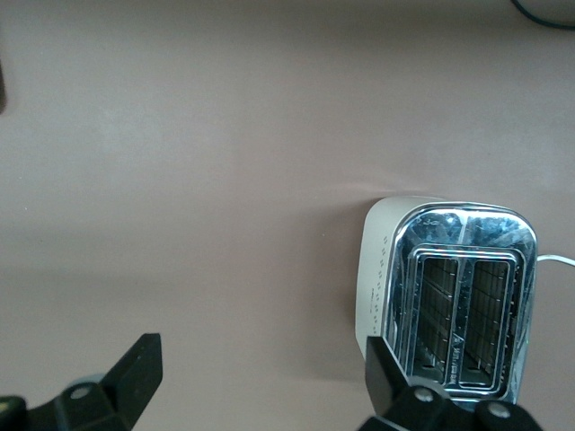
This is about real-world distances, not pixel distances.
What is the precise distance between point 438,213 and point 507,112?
0.916 feet

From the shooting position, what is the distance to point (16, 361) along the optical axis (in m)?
0.560

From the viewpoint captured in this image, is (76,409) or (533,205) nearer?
(76,409)

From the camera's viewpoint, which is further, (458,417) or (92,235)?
(92,235)

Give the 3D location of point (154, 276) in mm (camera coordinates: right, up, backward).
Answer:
(-213, -93, -543)

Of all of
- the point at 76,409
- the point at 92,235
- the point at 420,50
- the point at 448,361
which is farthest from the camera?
the point at 92,235

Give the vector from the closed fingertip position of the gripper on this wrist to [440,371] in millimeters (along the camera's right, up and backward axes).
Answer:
(176, -110, -216)

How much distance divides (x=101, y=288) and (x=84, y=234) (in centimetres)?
8.9

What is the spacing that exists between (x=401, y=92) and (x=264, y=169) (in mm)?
231

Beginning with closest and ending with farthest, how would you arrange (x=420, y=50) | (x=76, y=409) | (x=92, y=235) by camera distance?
(x=76, y=409) → (x=420, y=50) → (x=92, y=235)

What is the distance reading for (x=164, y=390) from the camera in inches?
22.08

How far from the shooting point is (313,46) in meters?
0.505

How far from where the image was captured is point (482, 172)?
0.519 meters

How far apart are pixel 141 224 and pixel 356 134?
0.355 metres

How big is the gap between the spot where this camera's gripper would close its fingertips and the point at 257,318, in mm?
398

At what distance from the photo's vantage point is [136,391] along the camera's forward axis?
12.4cm

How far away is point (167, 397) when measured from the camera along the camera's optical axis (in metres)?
0.562

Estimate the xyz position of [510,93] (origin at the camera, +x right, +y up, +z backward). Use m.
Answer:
(0.324, 0.181, -0.506)

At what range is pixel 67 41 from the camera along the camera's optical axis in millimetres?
511

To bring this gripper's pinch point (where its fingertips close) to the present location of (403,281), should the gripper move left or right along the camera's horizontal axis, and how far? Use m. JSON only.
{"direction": "right", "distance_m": 0.128}

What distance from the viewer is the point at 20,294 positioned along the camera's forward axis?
1.803ft

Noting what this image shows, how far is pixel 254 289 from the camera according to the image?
0.542m

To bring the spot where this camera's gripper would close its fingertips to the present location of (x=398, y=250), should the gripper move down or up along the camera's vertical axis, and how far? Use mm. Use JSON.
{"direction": "up", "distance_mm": 25}

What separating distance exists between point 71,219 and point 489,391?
23.85 inches

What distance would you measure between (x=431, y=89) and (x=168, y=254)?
1.535 feet

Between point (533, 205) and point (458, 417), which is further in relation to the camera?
point (533, 205)

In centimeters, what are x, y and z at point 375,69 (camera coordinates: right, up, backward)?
(12.4, 21.6, -50.6)
